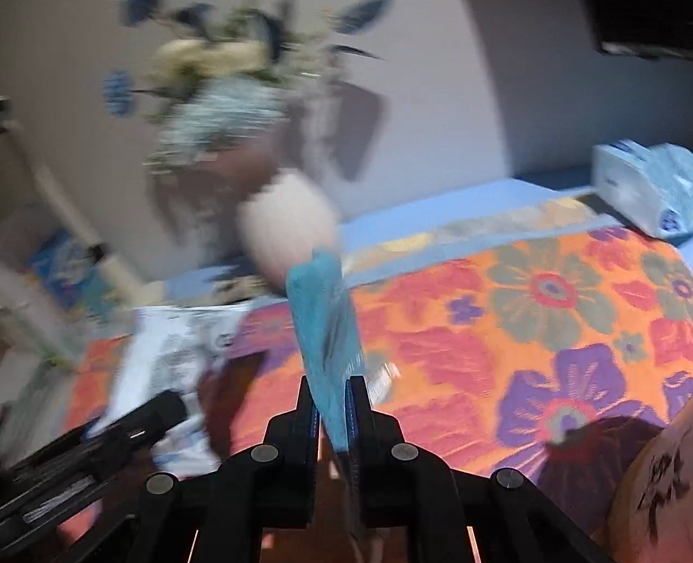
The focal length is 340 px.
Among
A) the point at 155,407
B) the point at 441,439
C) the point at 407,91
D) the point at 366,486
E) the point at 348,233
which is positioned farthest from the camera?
the point at 348,233

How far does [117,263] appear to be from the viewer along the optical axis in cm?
47.3

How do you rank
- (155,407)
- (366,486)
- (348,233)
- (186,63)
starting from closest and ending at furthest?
(366,486) → (155,407) → (186,63) → (348,233)

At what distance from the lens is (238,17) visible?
24.1 cm

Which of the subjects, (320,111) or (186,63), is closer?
(186,63)

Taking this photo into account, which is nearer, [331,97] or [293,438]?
[293,438]

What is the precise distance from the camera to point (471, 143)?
349mm

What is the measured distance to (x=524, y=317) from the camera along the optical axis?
0.22 m

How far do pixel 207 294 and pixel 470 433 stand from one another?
384mm

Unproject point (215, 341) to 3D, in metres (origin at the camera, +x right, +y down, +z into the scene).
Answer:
(-0.081, 0.037, 0.198)

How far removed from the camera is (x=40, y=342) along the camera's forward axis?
0.40 meters

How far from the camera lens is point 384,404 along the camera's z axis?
0.707ft

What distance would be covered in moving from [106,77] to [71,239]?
0.990 ft

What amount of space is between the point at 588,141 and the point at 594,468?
367mm

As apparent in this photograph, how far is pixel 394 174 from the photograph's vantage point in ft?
1.28

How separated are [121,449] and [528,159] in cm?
45.6

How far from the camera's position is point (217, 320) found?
0.21 m

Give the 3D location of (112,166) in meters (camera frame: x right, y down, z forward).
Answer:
(-0.354, -0.184, 0.408)

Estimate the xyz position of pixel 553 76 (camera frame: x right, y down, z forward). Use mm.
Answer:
(231, -229, 273)

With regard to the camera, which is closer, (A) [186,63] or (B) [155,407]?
(B) [155,407]

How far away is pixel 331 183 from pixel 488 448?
34.2cm

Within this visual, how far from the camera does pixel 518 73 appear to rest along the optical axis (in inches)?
11.12

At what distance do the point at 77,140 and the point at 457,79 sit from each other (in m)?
0.54
